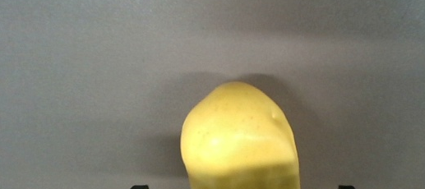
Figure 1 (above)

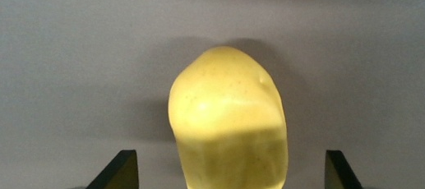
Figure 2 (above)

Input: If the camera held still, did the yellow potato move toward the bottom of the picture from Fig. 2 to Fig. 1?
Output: Yes
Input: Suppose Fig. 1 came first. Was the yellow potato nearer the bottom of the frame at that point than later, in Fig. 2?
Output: Yes
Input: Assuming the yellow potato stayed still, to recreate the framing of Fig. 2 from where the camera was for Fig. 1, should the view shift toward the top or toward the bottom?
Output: Toward the bottom
